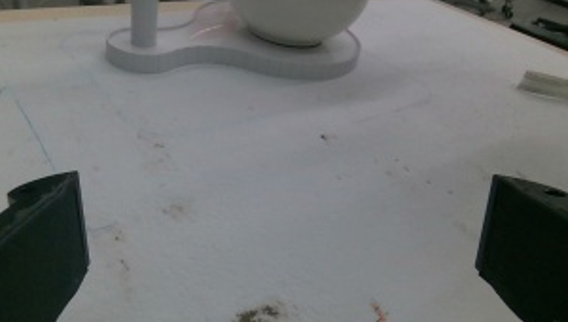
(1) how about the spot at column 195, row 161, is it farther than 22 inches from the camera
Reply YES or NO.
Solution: NO
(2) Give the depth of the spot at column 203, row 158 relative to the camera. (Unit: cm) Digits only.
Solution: 24.4
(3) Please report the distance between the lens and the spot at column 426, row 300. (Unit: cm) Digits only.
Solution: 19.8
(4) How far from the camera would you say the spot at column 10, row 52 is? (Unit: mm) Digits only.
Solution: 294
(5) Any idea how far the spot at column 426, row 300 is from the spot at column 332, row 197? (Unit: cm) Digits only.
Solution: 7.3
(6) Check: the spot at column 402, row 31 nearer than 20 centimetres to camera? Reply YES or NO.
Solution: NO
